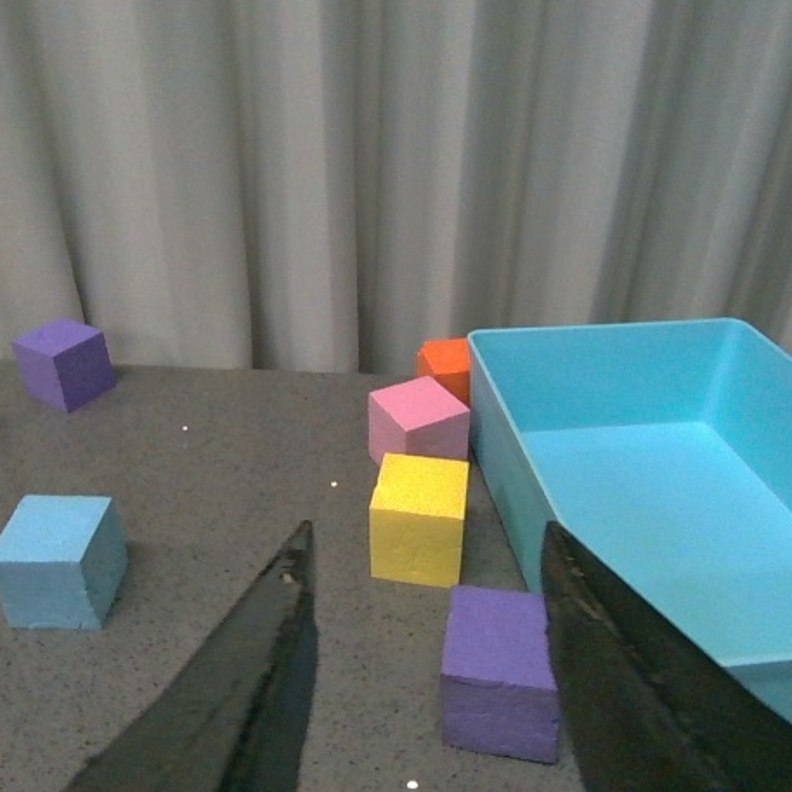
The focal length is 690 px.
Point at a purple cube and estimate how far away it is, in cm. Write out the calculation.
Location: (501, 709)
Edges: (497, 754), (505, 591)
Size in pixels = √((505 - 497)² + (754 - 591)²) = 163 px
Physical size ≈ 8.2 cm
Distance = focal length · physical size / size in pixels = 690 · 8.2 / 163 = 34.7 cm
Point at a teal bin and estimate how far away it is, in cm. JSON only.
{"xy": [709, 467], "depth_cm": 56.7}
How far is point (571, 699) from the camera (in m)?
0.086
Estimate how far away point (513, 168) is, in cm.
67.4
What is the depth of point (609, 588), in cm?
8.3
